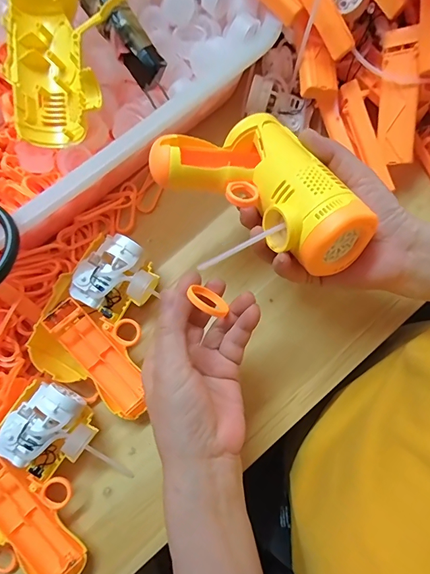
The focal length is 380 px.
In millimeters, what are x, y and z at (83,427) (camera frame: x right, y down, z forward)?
(-111, 121, 315)

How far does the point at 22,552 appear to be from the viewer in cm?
29.0

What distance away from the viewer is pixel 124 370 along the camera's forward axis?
13.29 inches

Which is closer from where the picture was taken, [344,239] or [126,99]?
[344,239]

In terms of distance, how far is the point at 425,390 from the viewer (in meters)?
0.24

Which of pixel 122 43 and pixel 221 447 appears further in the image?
pixel 122 43

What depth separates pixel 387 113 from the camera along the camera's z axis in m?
0.35

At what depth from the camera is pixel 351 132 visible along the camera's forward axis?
14.54 inches

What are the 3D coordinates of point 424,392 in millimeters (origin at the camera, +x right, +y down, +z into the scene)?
(141, 72, 244)

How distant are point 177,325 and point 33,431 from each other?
160mm

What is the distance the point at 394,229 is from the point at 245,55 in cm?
19.9

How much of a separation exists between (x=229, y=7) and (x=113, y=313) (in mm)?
289

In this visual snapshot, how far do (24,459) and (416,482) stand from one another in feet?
0.92

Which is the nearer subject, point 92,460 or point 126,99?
point 92,460

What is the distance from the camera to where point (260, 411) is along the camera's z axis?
0.34 meters

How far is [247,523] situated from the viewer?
0.25m

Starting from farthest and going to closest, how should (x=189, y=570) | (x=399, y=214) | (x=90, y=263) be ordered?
(x=90, y=263) > (x=399, y=214) > (x=189, y=570)

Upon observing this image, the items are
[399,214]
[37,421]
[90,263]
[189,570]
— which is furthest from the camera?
[90,263]

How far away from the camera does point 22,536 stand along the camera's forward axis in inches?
11.63

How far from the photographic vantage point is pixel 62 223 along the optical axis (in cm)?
37.0

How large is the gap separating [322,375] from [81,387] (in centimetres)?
22.7

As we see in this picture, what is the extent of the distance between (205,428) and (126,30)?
1.037 ft

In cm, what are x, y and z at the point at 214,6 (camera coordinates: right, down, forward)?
(0.1, -24.4, 35.5)
